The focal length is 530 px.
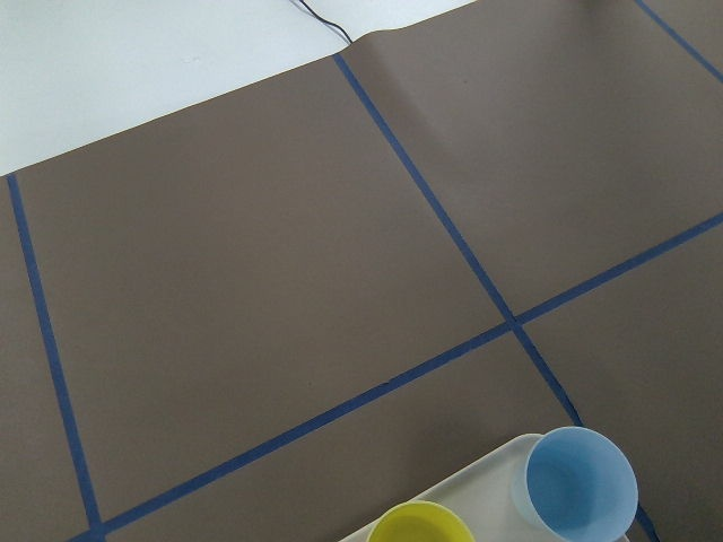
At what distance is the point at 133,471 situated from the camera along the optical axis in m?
0.445

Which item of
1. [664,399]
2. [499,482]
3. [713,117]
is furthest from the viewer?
[713,117]

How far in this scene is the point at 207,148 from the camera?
591 mm

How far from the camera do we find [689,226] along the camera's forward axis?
21.20 inches

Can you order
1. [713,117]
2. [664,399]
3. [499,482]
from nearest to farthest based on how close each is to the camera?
[499,482], [664,399], [713,117]

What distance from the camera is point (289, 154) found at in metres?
0.586

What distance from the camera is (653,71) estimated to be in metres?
0.631

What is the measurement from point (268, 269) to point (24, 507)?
28.8 centimetres

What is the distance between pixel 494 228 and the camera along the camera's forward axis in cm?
54.1

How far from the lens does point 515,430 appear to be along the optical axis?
0.455 m

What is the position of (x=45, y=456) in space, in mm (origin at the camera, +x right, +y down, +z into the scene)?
(-273, 158, 451)

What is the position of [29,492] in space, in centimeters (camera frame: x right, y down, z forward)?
(-27.9, 18.4, 43.8)

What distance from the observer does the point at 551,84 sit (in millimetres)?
624

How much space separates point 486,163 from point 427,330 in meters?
0.207

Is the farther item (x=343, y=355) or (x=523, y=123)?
(x=523, y=123)

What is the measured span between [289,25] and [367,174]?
0.398m

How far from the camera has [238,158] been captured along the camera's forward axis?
1.917 ft

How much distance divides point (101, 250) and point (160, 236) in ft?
0.200

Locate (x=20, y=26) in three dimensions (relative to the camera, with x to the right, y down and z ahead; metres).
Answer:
(-0.546, -0.397, 0.835)

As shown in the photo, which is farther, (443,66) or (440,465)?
(443,66)

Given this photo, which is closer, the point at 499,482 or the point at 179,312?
the point at 499,482

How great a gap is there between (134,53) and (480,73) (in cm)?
52.9

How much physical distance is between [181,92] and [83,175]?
0.822 feet
